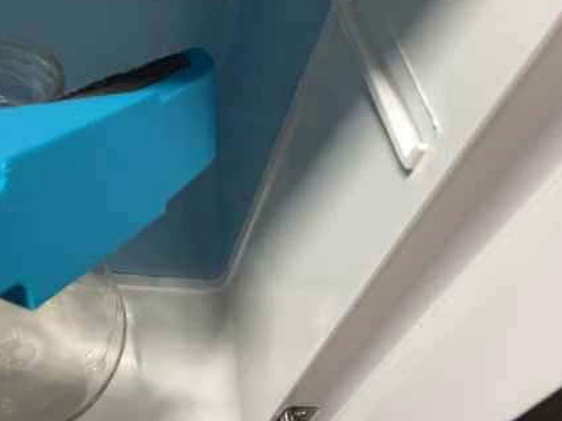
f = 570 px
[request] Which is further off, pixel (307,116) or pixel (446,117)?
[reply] pixel (307,116)
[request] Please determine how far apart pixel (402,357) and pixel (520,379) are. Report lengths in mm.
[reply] approx. 35 millimeters
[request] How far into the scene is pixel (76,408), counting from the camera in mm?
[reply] approx. 226 millimeters
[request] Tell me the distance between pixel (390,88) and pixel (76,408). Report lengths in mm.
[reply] approx. 173 millimeters
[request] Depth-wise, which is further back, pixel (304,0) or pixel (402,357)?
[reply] pixel (304,0)
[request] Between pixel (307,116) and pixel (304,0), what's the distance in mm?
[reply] approx. 47 millimeters
